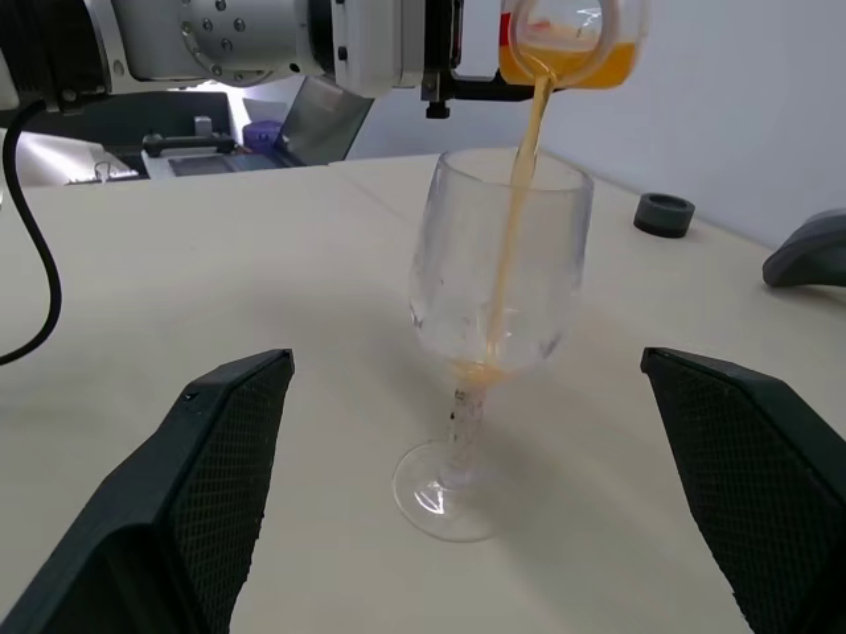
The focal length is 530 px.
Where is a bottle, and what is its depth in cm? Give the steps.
Location: (586, 40)
Opposite edges: (500, 44), (640, 44)
Size in the image = 640 - 500 = 140 px
Physical size ~ 5.1 cm
Depth = focal length * physical size / size in the image = 530 * 5.1 / 140 = 19.3 cm
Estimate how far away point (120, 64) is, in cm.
24.0
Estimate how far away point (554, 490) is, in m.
0.278
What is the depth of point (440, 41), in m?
0.232
